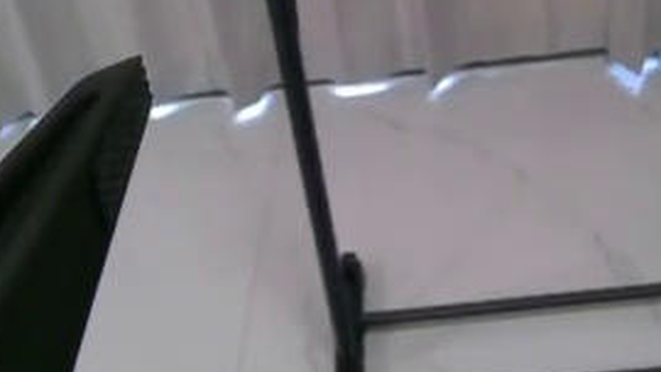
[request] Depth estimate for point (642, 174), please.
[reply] ~1.30 metres
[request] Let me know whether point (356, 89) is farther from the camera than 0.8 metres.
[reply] Yes
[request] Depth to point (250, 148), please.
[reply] ~1.50 metres
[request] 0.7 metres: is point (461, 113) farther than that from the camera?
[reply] Yes
